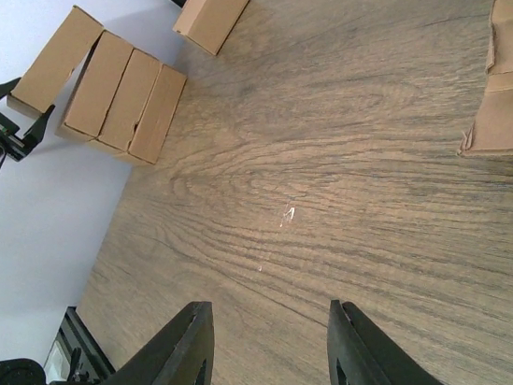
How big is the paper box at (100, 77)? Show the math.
True size ≈ 19.1 cm
Edge pixels: (75, 139), (117, 36)
Size in pixels = √((117 − 75)² + (139 − 36)²) = 111 px
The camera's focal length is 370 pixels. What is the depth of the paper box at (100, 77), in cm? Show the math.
Depth = focal length × true size ÷ size in pixels = 370 × 19.1 ÷ 111 = 63.7 cm
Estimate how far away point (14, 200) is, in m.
0.680
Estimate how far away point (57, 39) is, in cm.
56.7
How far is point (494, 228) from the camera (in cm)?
21.7
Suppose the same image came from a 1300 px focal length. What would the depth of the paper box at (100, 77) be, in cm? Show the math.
Depth = focal length × true size ÷ size in pixels = 1300 × 19.1 ÷ 111 = 223.7 cm
